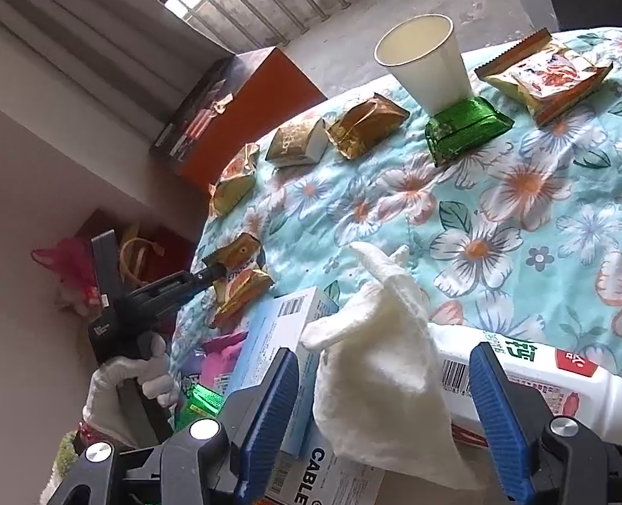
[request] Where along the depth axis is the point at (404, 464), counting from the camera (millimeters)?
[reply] The camera is 181 mm from the point at (404, 464).
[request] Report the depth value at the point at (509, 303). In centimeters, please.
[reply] About 21.8 cm.
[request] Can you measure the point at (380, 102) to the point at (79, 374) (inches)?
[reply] Estimated: 65.0 in.
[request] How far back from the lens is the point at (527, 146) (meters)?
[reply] It's roughly 0.247 m from the lens.
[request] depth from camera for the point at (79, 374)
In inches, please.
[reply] 55.0 in from the camera.
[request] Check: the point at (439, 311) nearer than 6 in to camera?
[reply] no
